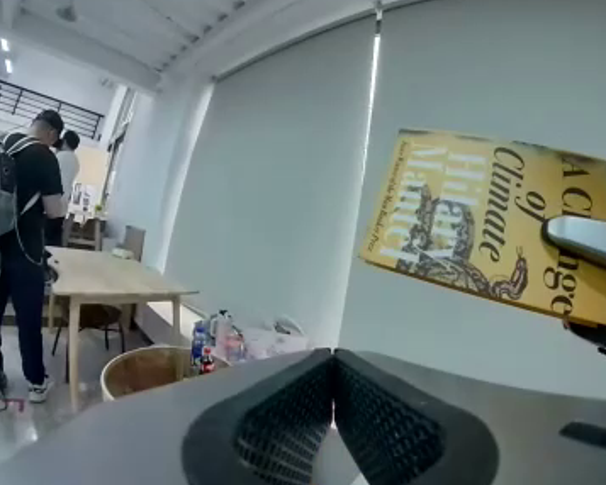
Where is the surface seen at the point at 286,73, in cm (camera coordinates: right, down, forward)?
(-13.9, -115.8, 156.2)

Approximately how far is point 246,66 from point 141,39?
132.3cm

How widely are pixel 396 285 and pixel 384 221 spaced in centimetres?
87.6

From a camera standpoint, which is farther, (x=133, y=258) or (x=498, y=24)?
(x=133, y=258)

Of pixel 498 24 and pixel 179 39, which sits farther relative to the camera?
pixel 179 39

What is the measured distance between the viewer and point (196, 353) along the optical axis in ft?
3.71

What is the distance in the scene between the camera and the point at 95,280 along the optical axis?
48.72 inches

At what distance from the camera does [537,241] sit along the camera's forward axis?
176 mm

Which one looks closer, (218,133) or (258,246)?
(258,246)

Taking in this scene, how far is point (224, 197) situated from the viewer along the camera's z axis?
1.80m

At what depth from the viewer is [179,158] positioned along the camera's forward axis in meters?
2.09

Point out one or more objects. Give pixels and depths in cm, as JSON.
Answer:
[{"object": "book", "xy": [488, 226], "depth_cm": 20.0}]

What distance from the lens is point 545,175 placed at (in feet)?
0.61

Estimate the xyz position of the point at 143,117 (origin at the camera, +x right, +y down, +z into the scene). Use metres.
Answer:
(-2.098, -1.561, 2.869)

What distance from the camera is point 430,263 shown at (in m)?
0.21

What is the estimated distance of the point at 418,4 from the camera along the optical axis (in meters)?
1.00

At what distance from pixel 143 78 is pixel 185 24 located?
1093mm

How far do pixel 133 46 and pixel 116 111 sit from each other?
423.3cm
